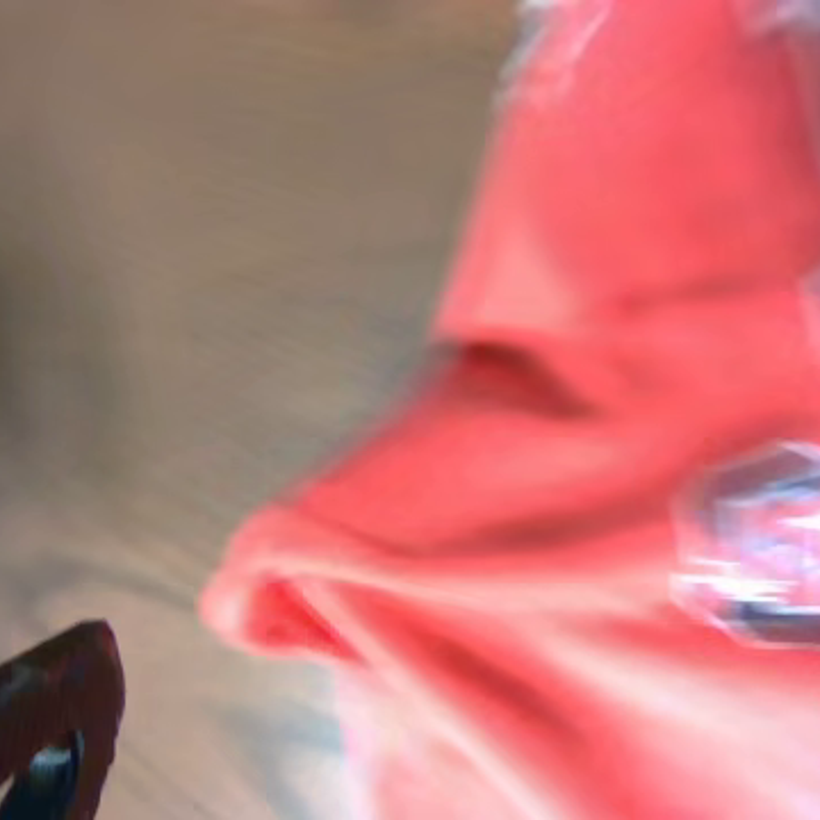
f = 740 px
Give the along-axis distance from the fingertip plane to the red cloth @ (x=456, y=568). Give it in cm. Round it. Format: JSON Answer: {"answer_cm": 8}
